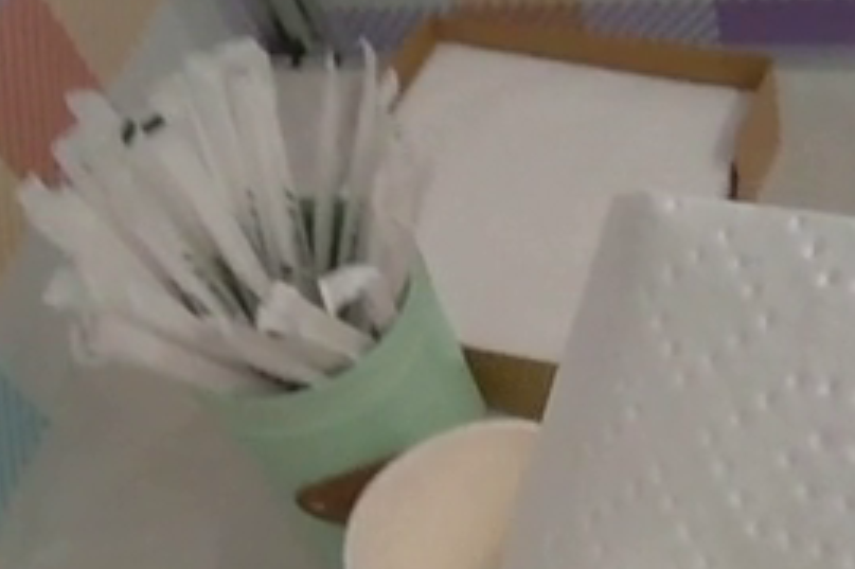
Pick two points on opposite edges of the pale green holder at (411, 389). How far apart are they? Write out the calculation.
Physical size ≈ 9.4 cm
Edges: (270, 483), (456, 339)
Size in the image = √((456 - 270)² + (483 - 339)²) = 235 px
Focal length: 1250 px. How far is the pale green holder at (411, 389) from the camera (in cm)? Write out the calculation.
Distance = focal length × physical size / size in the image = 1250 × 9.4 / 235 = 50.0 cm
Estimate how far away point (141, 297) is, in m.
0.43
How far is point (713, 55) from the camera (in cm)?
63.3
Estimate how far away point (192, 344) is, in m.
0.45
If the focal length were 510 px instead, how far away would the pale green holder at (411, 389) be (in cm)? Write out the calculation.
Distance = focal length × physical size / size in the image = 510 × 9.4 / 235 = 20.4 cm
